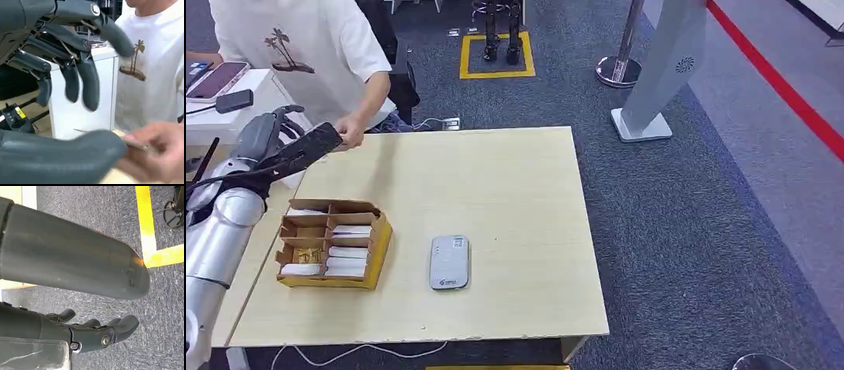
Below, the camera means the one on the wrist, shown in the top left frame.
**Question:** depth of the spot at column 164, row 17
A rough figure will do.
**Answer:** 53cm.

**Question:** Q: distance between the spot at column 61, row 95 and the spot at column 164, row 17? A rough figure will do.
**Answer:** 41cm.

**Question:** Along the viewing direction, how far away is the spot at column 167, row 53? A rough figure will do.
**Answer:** 54cm.

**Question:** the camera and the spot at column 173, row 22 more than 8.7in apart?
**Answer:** Yes.

